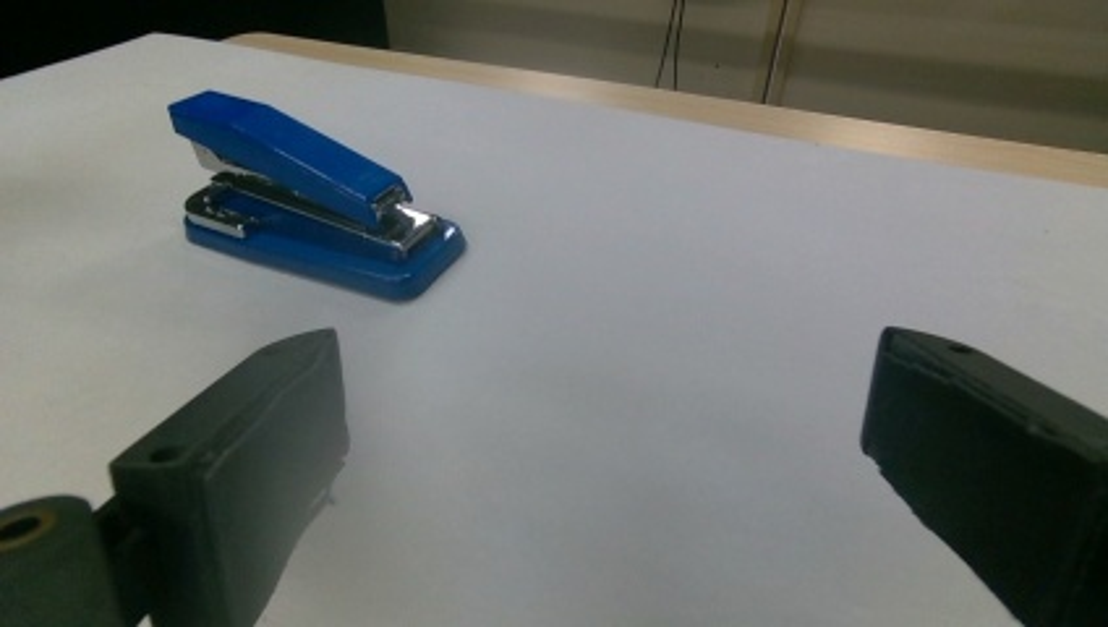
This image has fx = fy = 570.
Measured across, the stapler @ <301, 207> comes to 6 centimeters.
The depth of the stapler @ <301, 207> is 24 centimeters.
